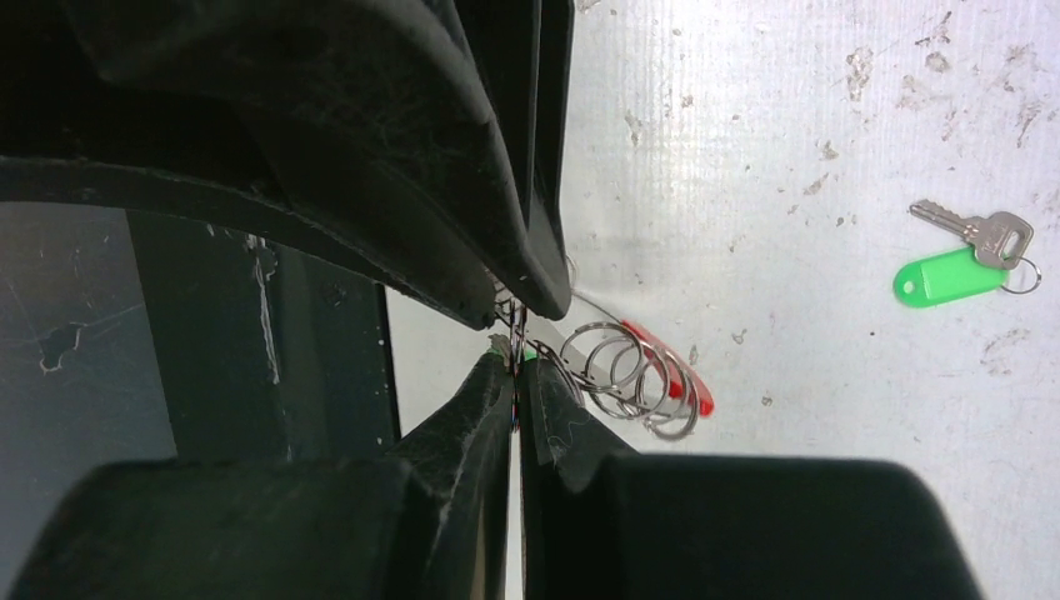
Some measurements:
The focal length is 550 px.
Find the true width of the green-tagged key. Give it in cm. 2.2 centimetres
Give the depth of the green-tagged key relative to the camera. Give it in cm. 25.0 centimetres
